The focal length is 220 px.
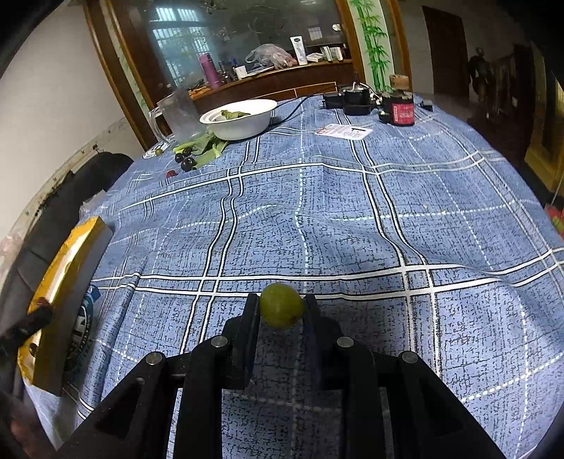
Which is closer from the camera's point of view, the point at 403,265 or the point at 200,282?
the point at 403,265

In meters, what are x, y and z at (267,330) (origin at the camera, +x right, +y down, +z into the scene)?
(-0.007, 0.056, 0.132)

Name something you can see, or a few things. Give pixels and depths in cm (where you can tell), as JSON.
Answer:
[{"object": "paper card", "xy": [343, 131], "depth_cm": 30.2}, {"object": "green grape", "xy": [281, 310], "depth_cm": 11.0}, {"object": "glass mug", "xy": [178, 115]}, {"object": "white bowl", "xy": [241, 118], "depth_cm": 31.4}, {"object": "red-labelled jar", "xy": [401, 111], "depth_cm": 26.4}]

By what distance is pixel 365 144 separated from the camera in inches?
10.16

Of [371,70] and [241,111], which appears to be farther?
[371,70]

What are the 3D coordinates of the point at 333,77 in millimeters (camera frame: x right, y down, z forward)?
(265, -792, 787)

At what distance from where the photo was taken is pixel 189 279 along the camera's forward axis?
0.597 feet

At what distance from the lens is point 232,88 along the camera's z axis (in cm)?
88.6

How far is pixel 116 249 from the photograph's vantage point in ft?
0.85

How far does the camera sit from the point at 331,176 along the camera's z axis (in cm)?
21.1

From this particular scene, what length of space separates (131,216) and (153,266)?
163 millimetres

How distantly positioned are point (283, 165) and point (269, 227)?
0.08 meters

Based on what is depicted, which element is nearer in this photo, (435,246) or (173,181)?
(435,246)

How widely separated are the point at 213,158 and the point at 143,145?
56.92 inches

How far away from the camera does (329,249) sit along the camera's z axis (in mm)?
150

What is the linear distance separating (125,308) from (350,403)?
0.730ft

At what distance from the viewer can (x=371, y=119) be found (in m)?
0.32

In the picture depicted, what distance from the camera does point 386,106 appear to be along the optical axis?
0.28 m
